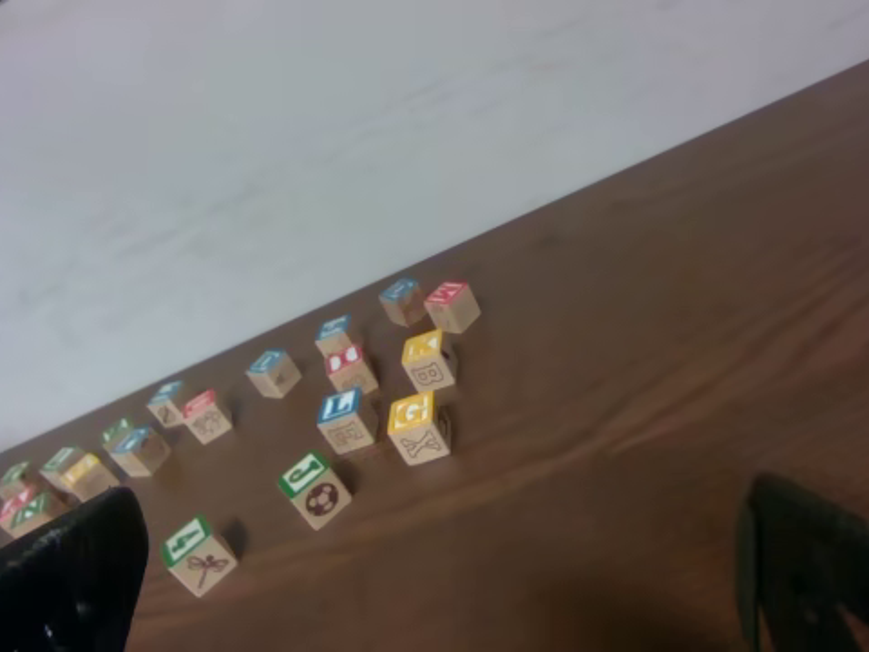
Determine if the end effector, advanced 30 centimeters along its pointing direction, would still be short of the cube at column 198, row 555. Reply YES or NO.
NO

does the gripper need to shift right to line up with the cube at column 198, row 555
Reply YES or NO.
NO

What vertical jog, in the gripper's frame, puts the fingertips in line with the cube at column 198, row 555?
19.9 centimeters down

